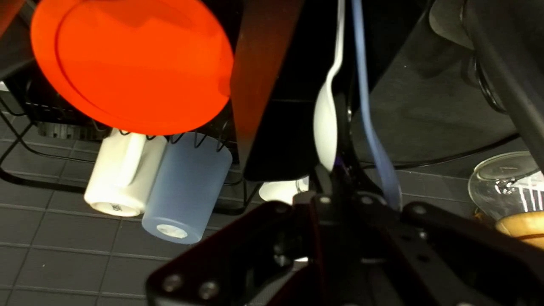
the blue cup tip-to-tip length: 13.3 cm
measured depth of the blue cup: 37.0 cm
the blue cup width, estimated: 7.6 cm
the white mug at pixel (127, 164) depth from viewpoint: 34.6 cm
